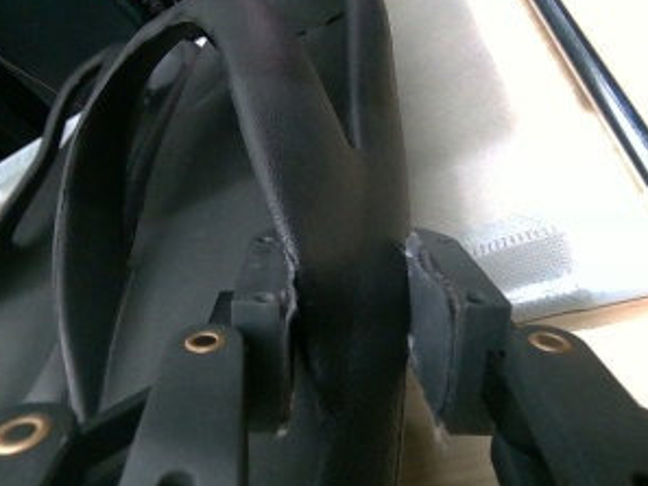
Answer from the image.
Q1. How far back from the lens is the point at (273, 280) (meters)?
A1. Looks like 0.080 meters.

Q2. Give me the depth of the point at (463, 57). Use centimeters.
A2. Around 19.4 centimeters.

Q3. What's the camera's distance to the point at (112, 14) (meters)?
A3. It's 1.476 meters away.

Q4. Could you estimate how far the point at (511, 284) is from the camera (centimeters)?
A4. The depth is 12.8 centimeters.

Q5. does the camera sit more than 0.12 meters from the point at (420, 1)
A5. yes

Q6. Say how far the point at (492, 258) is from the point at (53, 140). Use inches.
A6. My estimate is 9.6 inches.

